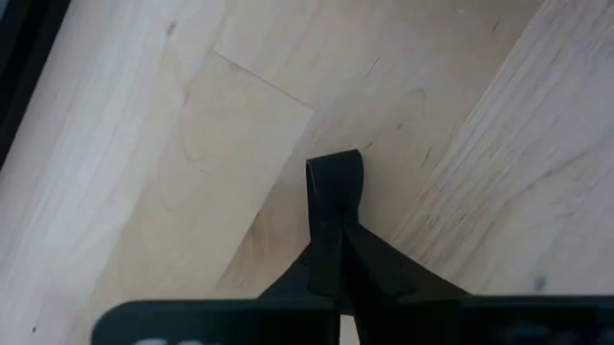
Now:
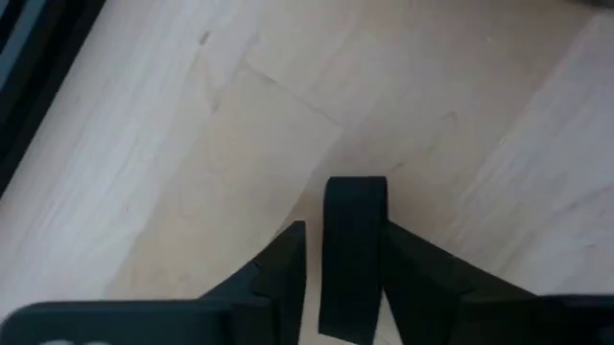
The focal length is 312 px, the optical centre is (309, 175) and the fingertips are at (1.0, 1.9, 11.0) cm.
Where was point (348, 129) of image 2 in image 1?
[319, 111]
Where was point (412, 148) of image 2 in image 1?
[383, 125]
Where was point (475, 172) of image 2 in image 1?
[447, 145]
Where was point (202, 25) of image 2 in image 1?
[169, 16]
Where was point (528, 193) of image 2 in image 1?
[501, 164]
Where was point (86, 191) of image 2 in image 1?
[70, 186]
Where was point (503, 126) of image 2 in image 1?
[472, 98]
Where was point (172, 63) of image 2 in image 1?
[142, 56]
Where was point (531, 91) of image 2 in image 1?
[497, 62]
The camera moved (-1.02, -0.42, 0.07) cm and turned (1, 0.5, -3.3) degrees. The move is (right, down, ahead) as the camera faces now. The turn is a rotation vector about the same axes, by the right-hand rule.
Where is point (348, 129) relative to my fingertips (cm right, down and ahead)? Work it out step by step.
In image 1: (319, 111)
Lens distortion: small
Without the rotation = (319, 111) rotated by (-1, -0.5, 3.3) degrees = (320, 117)
Parallax in x = 320 − 348 = -28 px
Pixels from centre = 320 − 309 = 11 px
Depth = (focal length × move right − pixels from centre × move ahead) ÷ parallax = (312 × (-1.02) − 11 × 0.07) ÷ (-28) = (-318.24 − 0.77) ÷ (-28) = -319.01 ÷ (-28) = 11.4 cm
Right of the camera = (x − centre x) × depth ÷ focal length = (348 − 309) × 11.4 ÷ 312 = 1.4 cm
Down from the camera = (y − centre y) × depth ÷ focal length = (129 − 175) × 11.4 ÷ 312 = -1.7 cm
From the fingertips = (right, down, depth) − fingertips = (1.4, -1.7, 11.4) − (1.0, 1.9, 11.0) = (0.4, -3.6, 0.4) cm
If I closed now, would that point be between the fingertips? no
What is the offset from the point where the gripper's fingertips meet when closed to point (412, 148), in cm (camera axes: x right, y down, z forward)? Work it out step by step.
In image 1: (383, 125)
Lens distortion: small
Without the rotation = (383, 125) rotated by (-1, -0.5, 3.3) degrees = (383, 135)
Parallax in x = 383 − 412 = -29 px
Pixels from centre = 383 − 309 = 74 px
Depth = (focal length × move right − pixels from centre × move ahead) ÷ parallax = (312 × (-1.02) − 74 × 0.07) ÷ (-29) = (-318.24 − 5.18) ÷ (-29) = -323.42 ÷ (-29) = 11.2 cm
Right of the camera = (x − centre x) × depth ÷ focal length = (412 − 309) × 11.2 ÷ 312 = 3.7 cm
Down from the camera = (y − centre y) × depth ÷ focal length = (148 − 175) × 11.2 ÷ 312 = -1.0 cm
From the fingertips = (right, down, depth) − fingertips = (3.7, -1.0, 11.2) − (1.0, 1.9, 11.0) = (2.7, -2.9, 0.2) cm
If I closed now, would that point be between the fingertips? no
